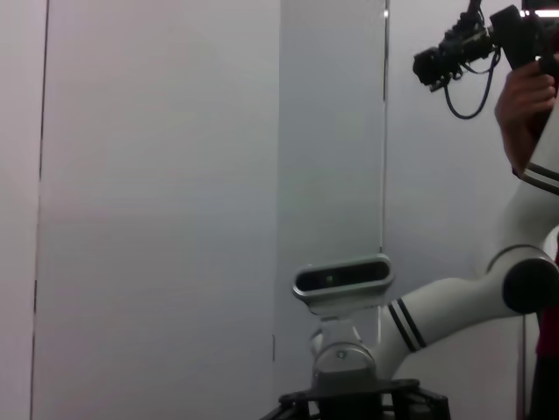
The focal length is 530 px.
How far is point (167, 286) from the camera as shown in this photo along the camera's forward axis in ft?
2.87

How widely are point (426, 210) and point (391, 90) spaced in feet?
0.99

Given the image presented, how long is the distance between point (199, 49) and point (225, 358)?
510 mm

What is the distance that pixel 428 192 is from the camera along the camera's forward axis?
130.1 centimetres

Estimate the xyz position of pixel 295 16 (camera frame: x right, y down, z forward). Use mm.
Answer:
(37, -453, 1259)

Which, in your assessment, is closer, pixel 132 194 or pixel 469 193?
pixel 132 194

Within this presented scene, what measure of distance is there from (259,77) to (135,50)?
202 mm

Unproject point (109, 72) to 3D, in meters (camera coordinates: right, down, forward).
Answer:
(-0.269, -0.217, 0.848)

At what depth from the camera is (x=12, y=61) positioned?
0.76m

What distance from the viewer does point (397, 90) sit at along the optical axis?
129.5cm

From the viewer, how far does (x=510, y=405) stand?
134.9 cm

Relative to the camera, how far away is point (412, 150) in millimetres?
1297

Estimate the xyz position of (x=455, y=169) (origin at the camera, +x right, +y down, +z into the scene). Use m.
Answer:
(0.430, -0.100, 1.316)

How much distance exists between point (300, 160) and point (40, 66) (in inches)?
23.01

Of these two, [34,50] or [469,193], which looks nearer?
[34,50]

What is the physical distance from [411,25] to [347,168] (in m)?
0.39

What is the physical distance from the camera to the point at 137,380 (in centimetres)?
86.8

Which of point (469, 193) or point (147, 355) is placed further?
point (469, 193)

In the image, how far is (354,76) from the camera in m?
1.26

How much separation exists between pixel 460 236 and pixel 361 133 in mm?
353

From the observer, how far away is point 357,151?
1.25 meters
